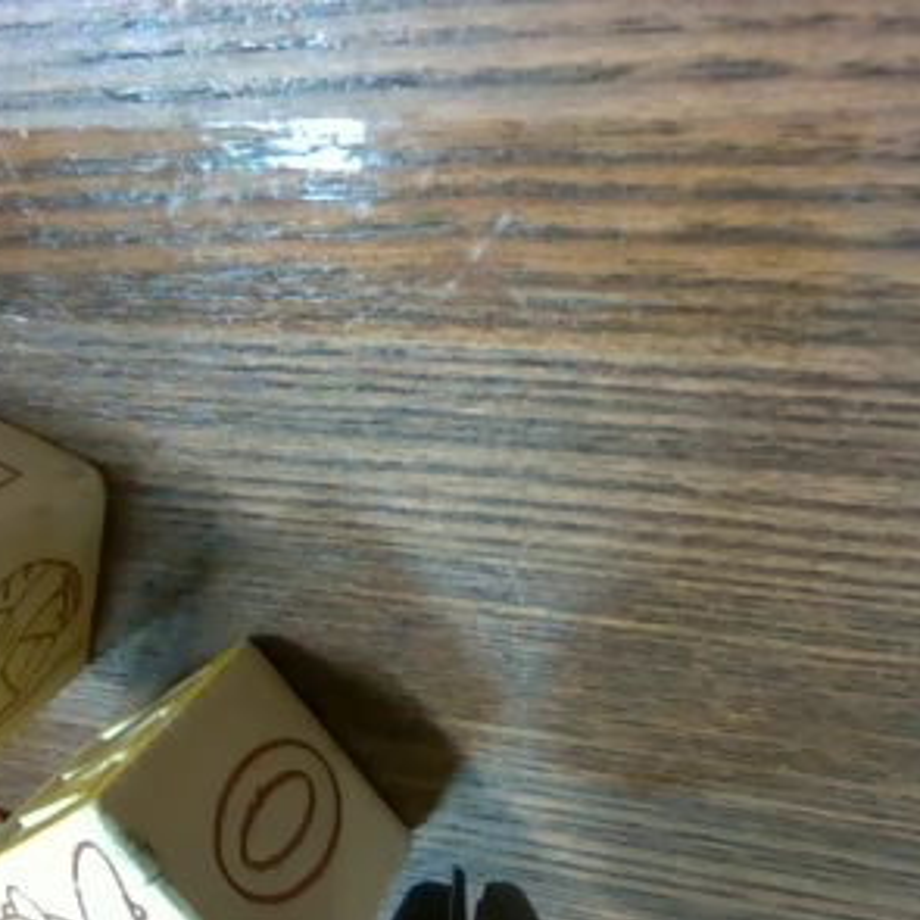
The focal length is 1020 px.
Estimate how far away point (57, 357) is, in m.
0.103
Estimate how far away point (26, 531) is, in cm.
9.7
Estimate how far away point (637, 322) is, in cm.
8.4
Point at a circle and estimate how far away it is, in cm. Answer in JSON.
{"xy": [279, 812], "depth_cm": 10.1}
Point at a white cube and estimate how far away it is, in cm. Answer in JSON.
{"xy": [169, 899], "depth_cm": 8.9}
